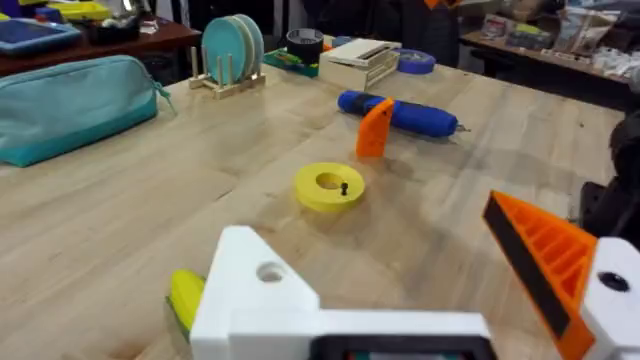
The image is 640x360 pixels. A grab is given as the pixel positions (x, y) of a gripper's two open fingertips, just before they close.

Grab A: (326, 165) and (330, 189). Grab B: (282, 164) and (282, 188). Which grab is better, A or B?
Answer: A

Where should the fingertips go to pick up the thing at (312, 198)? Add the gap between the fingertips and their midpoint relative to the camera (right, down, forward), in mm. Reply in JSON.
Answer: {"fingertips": [[311, 218], [331, 185]], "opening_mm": 71, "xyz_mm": [6, 21, 445]}

